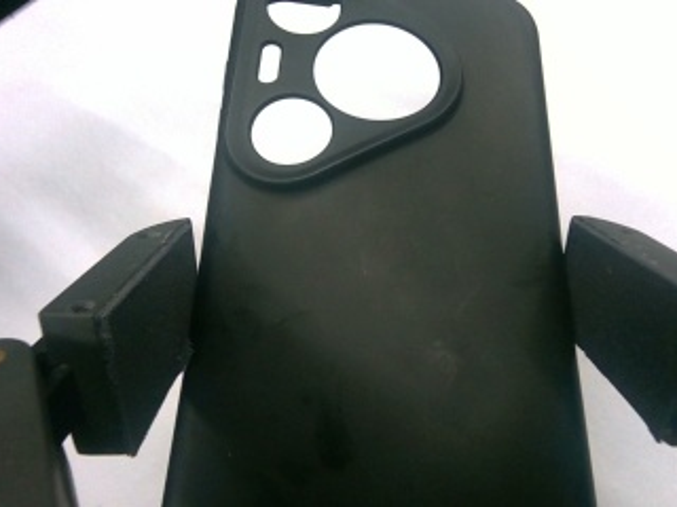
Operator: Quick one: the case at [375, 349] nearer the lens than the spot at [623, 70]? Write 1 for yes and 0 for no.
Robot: 1
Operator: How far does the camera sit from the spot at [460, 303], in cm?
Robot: I'd estimate 9.3 cm.
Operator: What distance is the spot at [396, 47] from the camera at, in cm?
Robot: I'd say 26.3 cm.
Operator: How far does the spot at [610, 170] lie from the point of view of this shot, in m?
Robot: Maybe 0.191 m.
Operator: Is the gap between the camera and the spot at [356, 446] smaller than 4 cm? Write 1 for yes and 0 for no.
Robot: 0
